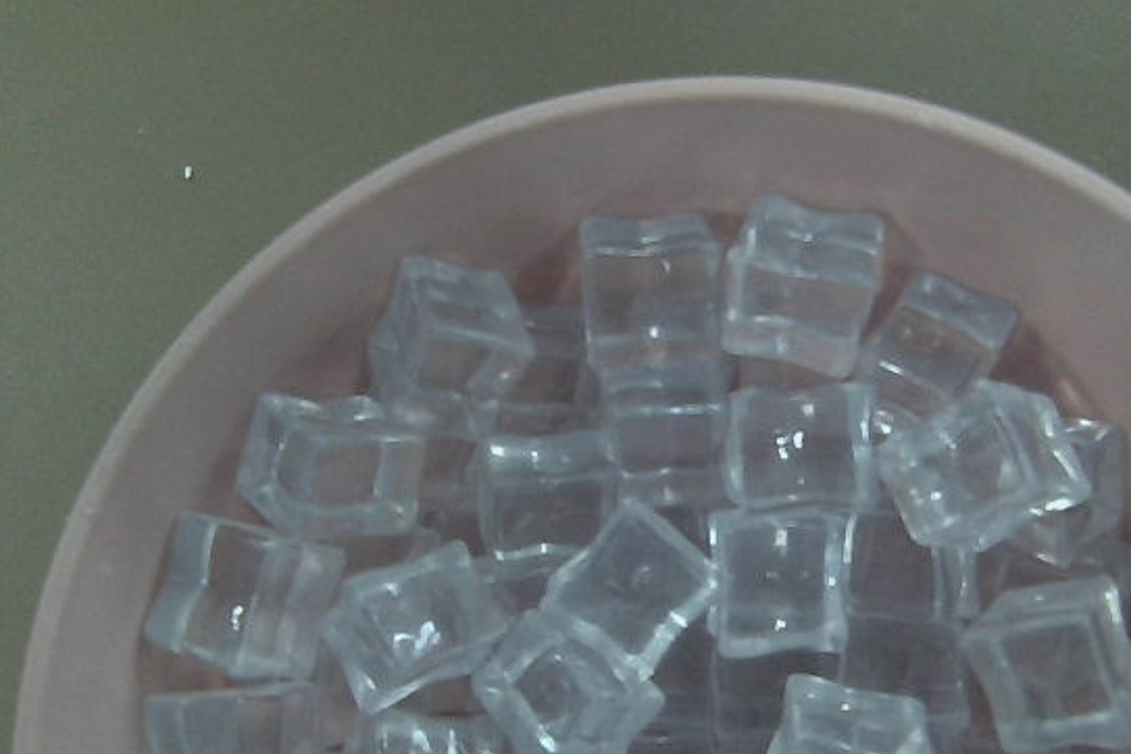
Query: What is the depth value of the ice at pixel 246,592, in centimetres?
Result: 16.0 centimetres
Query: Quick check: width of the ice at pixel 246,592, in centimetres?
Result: 2.5 centimetres
